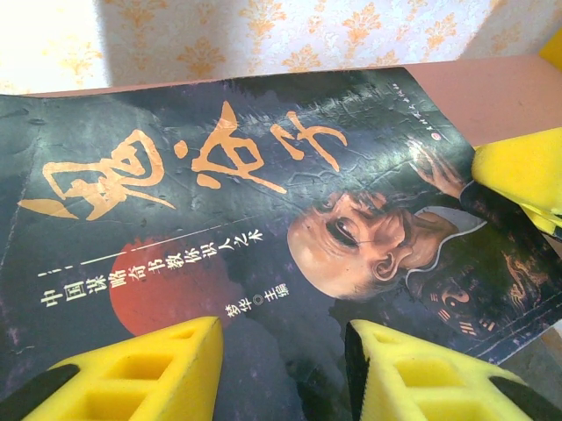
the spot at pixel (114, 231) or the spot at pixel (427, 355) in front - the spot at pixel (427, 355)
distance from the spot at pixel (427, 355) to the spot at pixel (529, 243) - 11.1 centimeters
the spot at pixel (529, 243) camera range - 14.8 centimeters
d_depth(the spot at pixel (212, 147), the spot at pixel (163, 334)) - 5.1 centimeters
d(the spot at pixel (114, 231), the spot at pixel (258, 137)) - 6.8 centimeters
